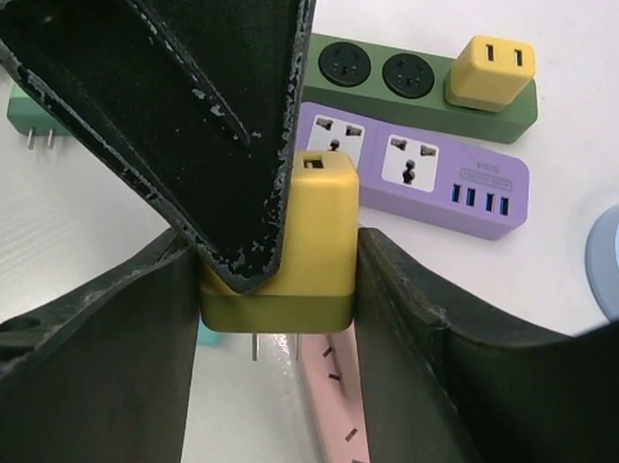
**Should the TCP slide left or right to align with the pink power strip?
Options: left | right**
right

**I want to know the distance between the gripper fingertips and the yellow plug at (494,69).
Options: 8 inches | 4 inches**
8 inches

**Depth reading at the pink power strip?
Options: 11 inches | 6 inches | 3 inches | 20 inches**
11 inches

